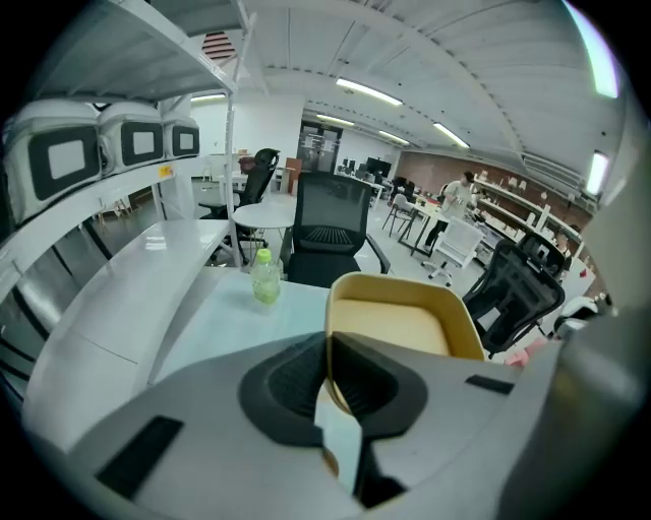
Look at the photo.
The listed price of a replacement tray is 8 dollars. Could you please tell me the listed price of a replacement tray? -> 8 dollars
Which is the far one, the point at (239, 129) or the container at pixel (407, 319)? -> The point at (239, 129).
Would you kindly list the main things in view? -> A bottle, a yellowish tray, office chairs, tables, shelves, white bins, a person and ceiling lights
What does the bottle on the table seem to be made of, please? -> Translucent green plastic
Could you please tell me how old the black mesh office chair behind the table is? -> I'm sorry, but the chair's age can't be told from a photo.
